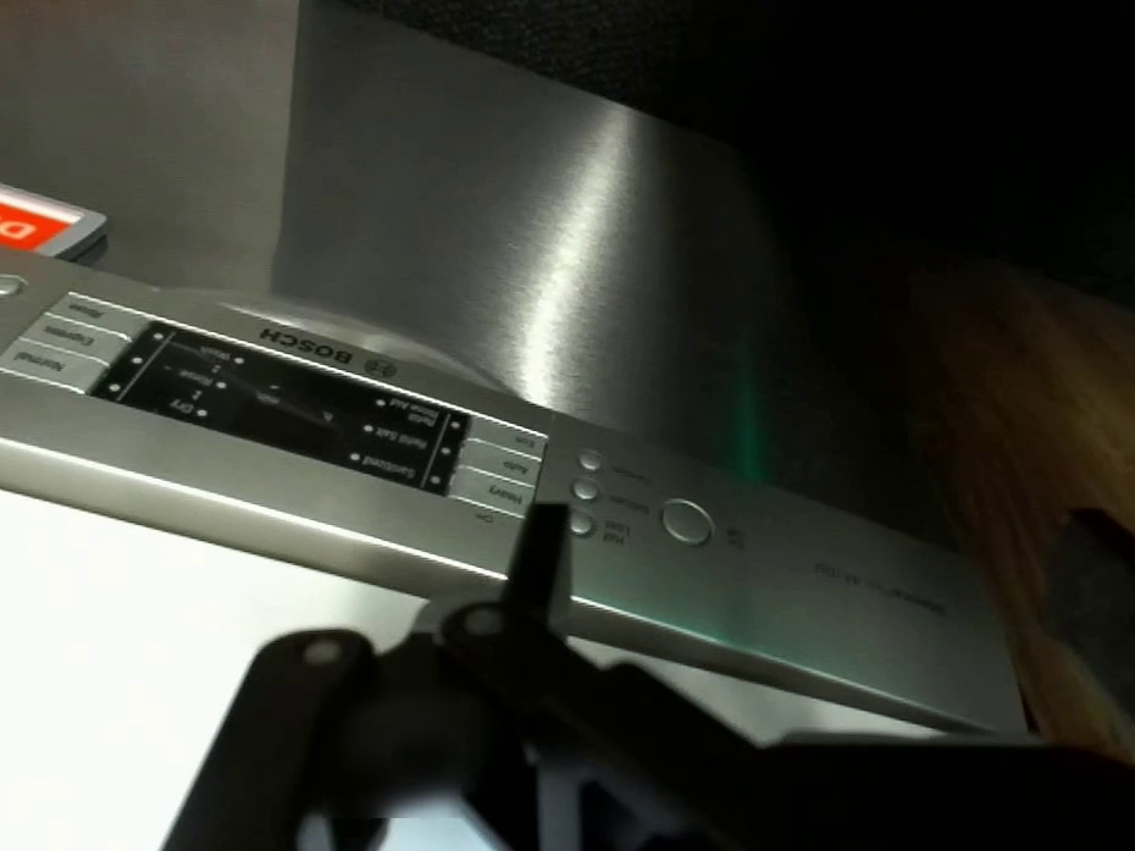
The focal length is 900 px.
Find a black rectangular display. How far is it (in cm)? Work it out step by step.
Position in the image: (187, 376)
Endpoints: (121, 357), (456, 453)
Apparent size = sqrt((456 - 121)^2 + (453 - 357)^2) = 348 px
True size: about 11.9 cm
Depth = focal length * true size / apparent size = 900 * 11.9 / 348 = 30.8 cm
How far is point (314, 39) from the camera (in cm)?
77.6
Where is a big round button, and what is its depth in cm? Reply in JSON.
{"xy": [686, 520], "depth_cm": 34.5}
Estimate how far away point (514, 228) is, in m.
0.56
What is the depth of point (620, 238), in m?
0.61
